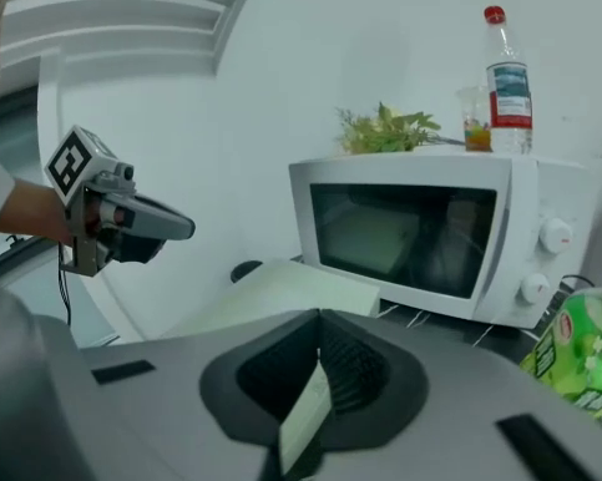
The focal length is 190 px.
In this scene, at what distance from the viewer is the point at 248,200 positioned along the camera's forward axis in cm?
111.6

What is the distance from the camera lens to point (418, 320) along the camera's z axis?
0.265 metres

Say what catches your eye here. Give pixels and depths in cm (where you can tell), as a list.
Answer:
- folder (296, 285): 32.6 cm
- bottle (506, 82)

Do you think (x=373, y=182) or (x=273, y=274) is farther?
(x=273, y=274)

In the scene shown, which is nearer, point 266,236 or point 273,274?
point 273,274

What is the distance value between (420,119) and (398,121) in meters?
0.041

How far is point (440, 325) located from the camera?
0.799 feet

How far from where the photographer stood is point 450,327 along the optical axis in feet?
0.769

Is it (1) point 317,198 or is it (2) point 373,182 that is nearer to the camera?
(2) point 373,182

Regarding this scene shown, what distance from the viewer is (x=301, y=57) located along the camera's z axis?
52.1 cm

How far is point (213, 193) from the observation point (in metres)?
1.146

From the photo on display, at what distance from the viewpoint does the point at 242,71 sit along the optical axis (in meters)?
0.737

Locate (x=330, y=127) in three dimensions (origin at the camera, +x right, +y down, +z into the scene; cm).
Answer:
(10.0, -39.8, 58.4)

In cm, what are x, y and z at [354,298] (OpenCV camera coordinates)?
(8.0, 9.0, 27.7)

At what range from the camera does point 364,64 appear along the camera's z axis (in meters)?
0.406

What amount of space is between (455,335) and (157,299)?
143.3 centimetres

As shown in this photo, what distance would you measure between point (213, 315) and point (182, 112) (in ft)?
3.890

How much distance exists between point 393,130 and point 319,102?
17.34 inches
